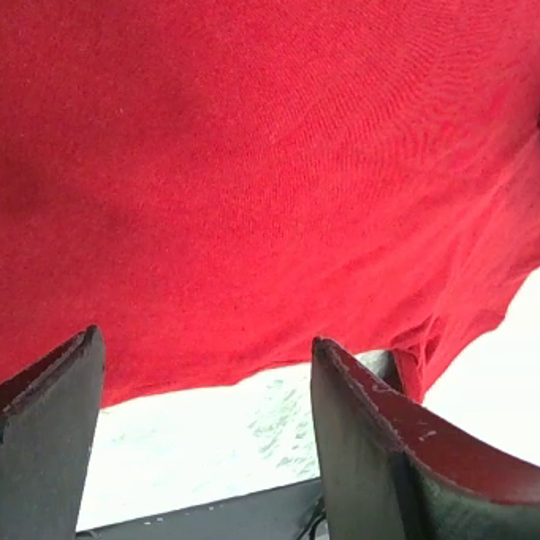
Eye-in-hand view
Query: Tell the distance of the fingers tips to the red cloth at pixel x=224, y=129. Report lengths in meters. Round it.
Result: roughly 0.10 m
